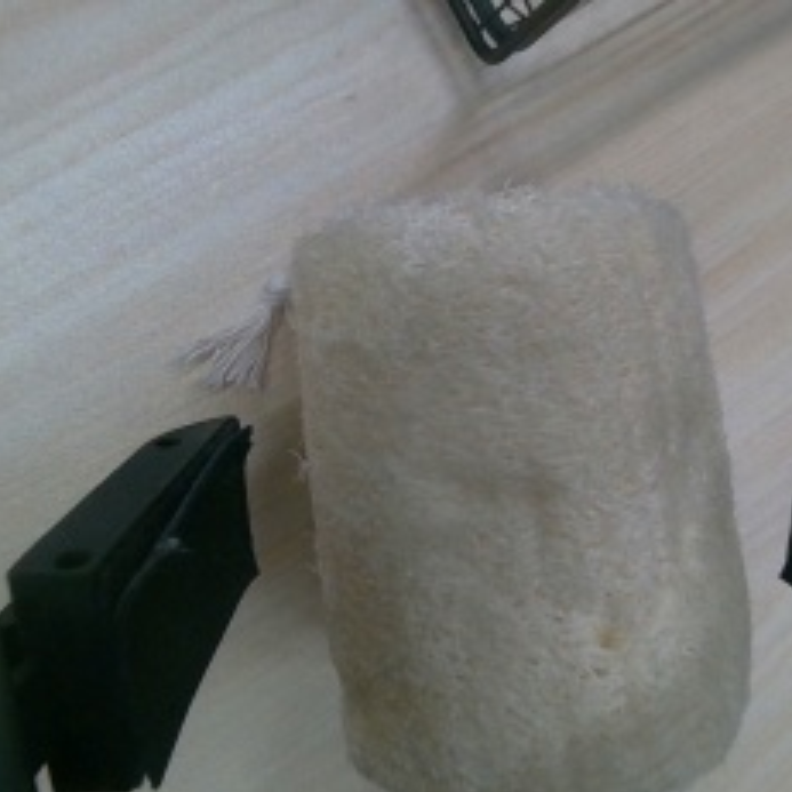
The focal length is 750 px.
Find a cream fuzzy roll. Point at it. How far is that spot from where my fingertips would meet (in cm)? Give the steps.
Where the fingertips would meet: at (512, 461), depth ≈ 11.4 cm
Cream fuzzy roll: at (533, 557), depth ≈ 8.9 cm
Ahead = object depth - fingertip depth = 8.9 - 11.4 = -2.5 cm
Right of the fingertips ≈ 0.0 cm
Down from the fingertips ≈ 1.0 cm
Total distance = sqrt(ahead^2 + right^2 + down^2) = sqrt((-2.5)^2 + 0.0^2 + 1.0^2) = 2.7 cm
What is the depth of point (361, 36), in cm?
13.5
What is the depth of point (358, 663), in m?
0.10
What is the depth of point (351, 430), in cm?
9.1
